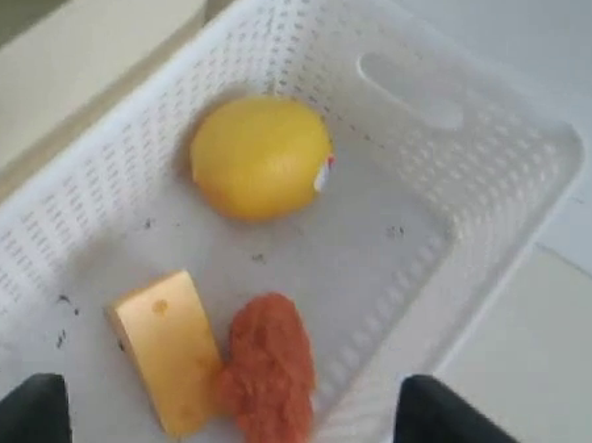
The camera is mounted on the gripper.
- est. length of the yellow cheese wedge: 6.2 cm
- farther object (the white basket | the yellow cheese wedge): the white basket
- the yellow cheese wedge width: 3.2 cm
- point-to-point distance the white basket at pixel (450, 174)–the yellow cheese wedge at pixel (161, 322): 15.0 cm
